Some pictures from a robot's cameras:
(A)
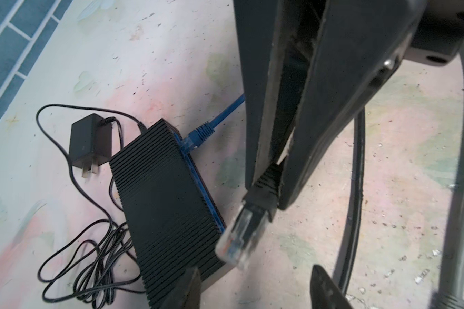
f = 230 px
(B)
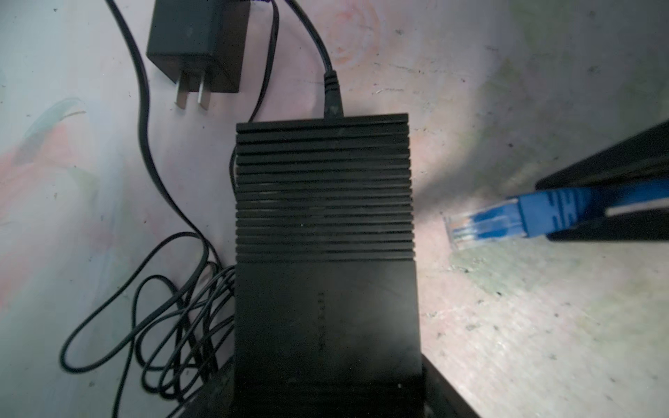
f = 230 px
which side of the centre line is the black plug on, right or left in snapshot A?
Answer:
left
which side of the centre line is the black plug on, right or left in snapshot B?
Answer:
left
